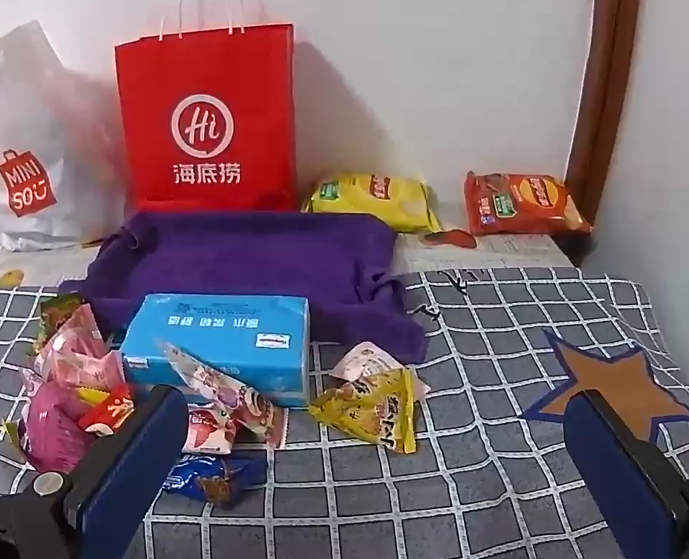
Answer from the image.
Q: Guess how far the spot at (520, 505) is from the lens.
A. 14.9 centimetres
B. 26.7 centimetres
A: B
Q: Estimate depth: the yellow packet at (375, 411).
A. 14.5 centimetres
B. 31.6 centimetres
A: B
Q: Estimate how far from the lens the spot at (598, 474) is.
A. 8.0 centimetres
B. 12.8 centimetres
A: A
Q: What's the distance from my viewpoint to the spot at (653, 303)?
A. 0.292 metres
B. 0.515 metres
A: B
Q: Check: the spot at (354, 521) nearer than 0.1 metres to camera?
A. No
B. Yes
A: A
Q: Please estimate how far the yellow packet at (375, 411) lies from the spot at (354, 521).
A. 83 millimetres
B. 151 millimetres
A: A
